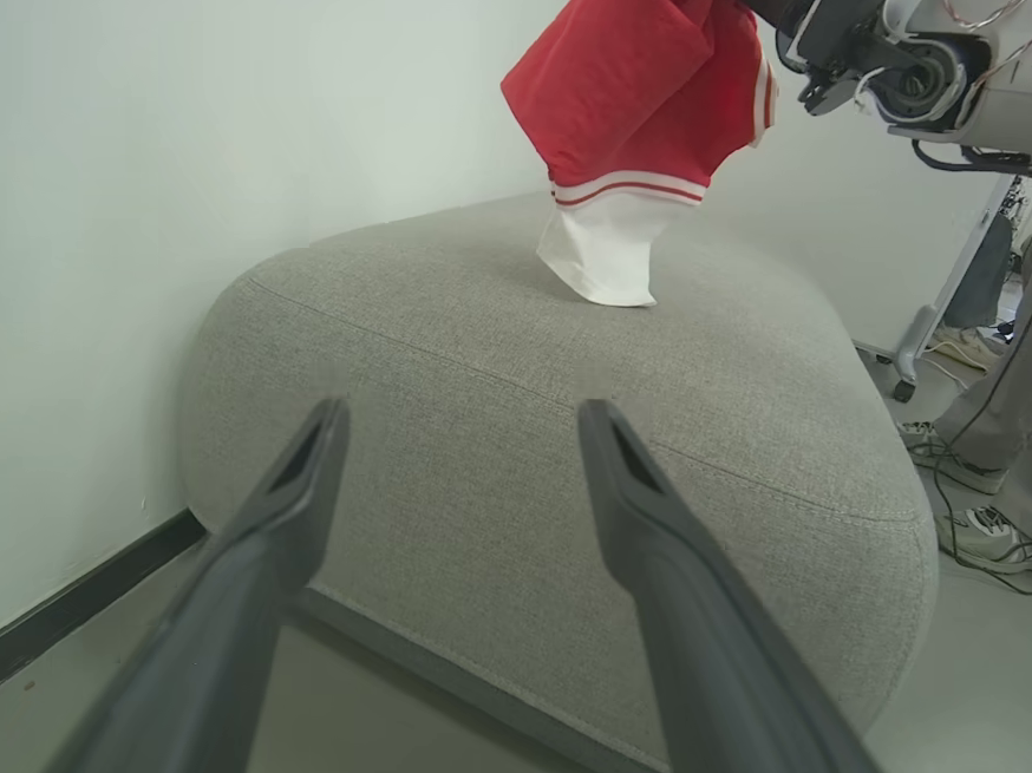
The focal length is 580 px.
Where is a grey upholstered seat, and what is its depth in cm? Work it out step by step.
Pixel: (531, 443)
Edge pixels: (240, 276), (920, 642)
Size in the image = sqrt((920 - 240)^2 + (642 - 276)^2) = 772 px
Real size: about 51.6 cm
Depth = focal length * real size / size in the image = 580 * 51.6 / 772 = 38.8 cm
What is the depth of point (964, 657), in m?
0.728
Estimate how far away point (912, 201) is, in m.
1.450
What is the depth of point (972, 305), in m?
1.850
